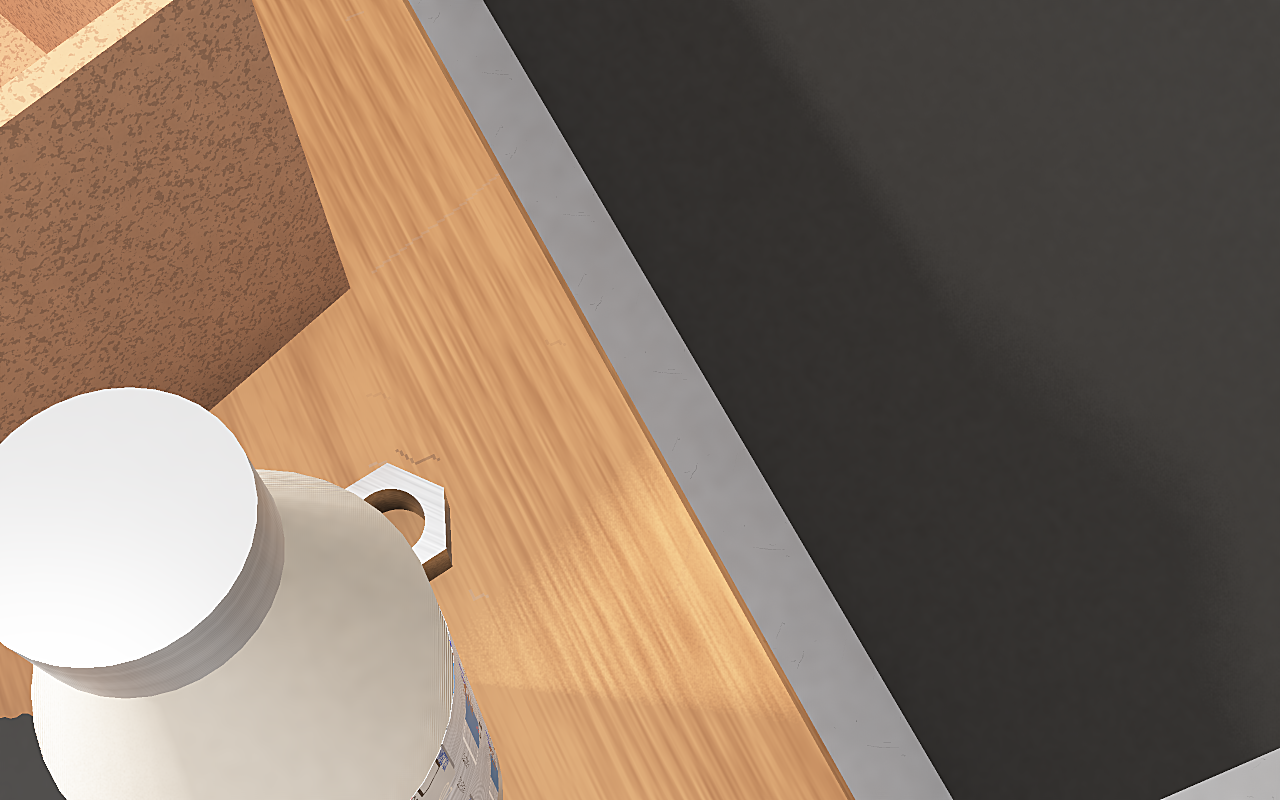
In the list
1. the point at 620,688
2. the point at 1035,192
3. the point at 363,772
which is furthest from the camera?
the point at 1035,192

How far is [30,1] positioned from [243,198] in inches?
4.24

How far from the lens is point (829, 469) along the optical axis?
0.875 metres

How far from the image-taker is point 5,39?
38.1 cm

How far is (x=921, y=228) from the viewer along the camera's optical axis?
61.6 centimetres

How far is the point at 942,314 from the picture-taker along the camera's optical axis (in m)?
0.633

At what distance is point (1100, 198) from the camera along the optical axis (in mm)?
481

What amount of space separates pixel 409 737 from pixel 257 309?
0.556 feet

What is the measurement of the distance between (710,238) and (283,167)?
0.620 meters

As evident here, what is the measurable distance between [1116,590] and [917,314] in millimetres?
158

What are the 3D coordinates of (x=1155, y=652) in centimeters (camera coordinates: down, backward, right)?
(10.7, -58.1, 21.9)

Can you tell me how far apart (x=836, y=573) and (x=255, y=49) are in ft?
2.449

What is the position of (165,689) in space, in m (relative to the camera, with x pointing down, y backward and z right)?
(0.030, -0.143, -0.050)

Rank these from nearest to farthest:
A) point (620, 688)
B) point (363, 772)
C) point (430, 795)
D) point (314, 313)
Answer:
point (363, 772) < point (430, 795) < point (620, 688) < point (314, 313)

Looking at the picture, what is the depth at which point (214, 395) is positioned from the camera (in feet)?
1.097

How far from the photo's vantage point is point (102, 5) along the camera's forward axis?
30.4cm

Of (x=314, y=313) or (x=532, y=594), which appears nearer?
(x=532, y=594)

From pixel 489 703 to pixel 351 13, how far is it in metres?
0.203

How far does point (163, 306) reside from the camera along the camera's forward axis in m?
0.295

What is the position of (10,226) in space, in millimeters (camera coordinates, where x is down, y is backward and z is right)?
(-31, -244, -112)

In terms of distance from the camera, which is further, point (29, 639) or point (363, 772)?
point (363, 772)

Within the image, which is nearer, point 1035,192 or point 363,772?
point 363,772

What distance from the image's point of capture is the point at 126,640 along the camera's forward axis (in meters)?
0.133
